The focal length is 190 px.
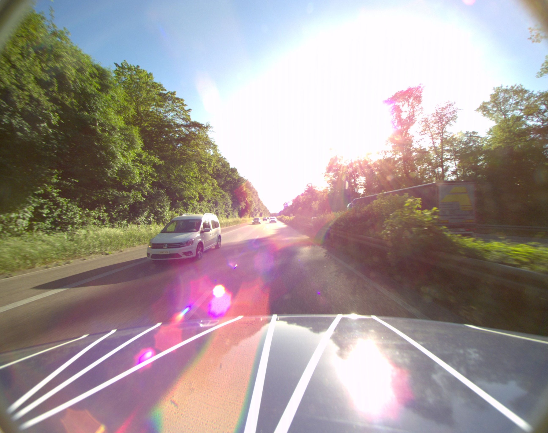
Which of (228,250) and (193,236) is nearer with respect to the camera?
(193,236)

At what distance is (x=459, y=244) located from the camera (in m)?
4.14

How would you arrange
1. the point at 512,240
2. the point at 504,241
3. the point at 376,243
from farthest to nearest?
the point at 512,240 → the point at 504,241 → the point at 376,243

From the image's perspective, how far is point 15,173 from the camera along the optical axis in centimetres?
769

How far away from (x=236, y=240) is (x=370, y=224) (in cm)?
910

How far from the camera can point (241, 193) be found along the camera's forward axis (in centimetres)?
5964

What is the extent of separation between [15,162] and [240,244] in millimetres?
10036

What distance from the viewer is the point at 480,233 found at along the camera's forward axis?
11.4m

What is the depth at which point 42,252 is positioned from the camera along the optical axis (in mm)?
7065

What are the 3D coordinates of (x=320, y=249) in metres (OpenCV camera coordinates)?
(2.27, 1.52, 9.59)

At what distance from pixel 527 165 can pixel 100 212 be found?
38.2 m

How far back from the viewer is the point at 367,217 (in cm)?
831

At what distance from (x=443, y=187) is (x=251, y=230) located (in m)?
17.7

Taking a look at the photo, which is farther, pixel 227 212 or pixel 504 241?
pixel 227 212

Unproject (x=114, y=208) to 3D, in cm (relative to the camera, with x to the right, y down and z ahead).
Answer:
(-1235, -74, 1476)

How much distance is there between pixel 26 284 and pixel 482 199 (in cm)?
2000

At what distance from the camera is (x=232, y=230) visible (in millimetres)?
24134

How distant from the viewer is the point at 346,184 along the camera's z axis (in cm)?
6048

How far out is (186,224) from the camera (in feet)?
31.9

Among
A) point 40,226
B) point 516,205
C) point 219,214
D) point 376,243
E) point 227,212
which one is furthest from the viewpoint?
point 227,212

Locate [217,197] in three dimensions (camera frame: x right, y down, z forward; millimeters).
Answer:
(-12637, -4606, 42210)

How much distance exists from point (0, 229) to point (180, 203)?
1634 cm

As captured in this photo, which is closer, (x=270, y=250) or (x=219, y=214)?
(x=270, y=250)
